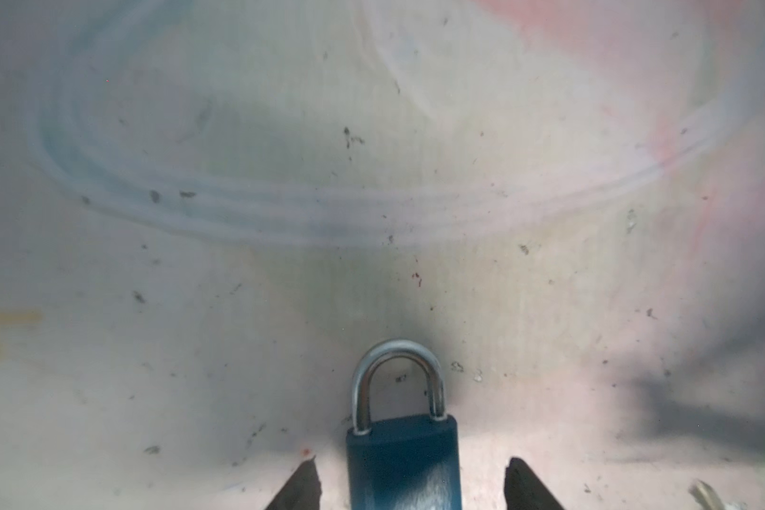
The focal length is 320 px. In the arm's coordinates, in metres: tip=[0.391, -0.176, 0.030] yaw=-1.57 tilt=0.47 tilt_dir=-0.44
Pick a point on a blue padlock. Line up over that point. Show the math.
Blue padlock: pixel (403, 476)
Where the gripper would land: (400, 459)
Error right in the picture ≈ 0.001 m
Error up in the picture ≈ -0.006 m
Picture right, in the arm's axes = (cos(yaw), sin(yaw)) = (cos(-1.57), sin(-1.57)) = (0.001, -1.000)
Picture up, in the arm's axes = (-sin(yaw), cos(yaw)) = (1.000, 0.001)
Move = error right · picture right + error up · picture up = 0.001 · (0.001, -1.000) + (-0.006) · (1.000, 0.001) = (-0.006, -0.001) m
Goal = tip + move = (0.391, -0.176) + (-0.006, -0.001) = (0.385, -0.177) m
Distance to move = √((-0.006)² + (-0.001)²) = 0.006 m
Lined up to begin with (within 0.02 m)? 0.006 < 0.02, so yes
